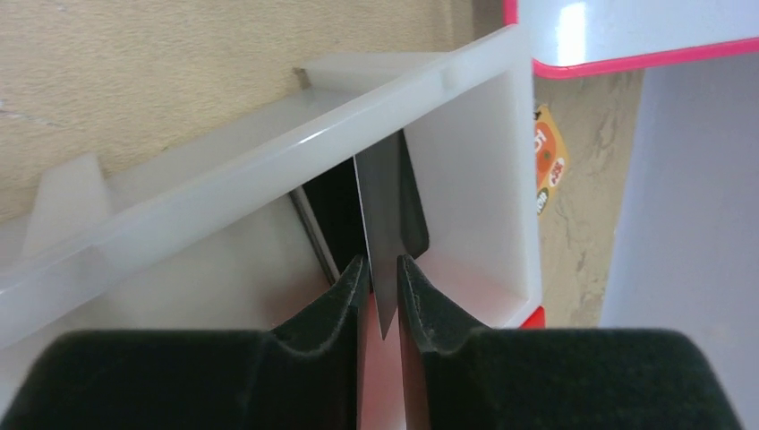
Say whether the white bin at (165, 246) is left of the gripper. yes
